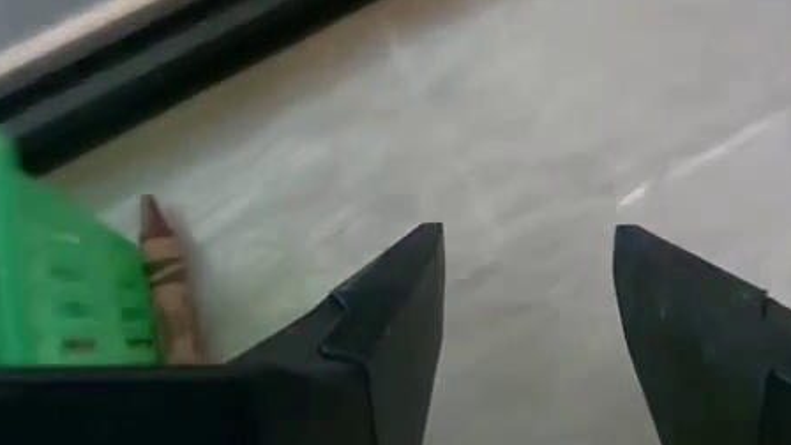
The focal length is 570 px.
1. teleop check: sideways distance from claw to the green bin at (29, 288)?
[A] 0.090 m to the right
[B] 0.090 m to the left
B
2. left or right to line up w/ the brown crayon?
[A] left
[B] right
A
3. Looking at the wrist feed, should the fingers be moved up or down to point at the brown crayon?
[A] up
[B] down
B
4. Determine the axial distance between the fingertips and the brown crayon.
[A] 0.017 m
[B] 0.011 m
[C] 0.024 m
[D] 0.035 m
D
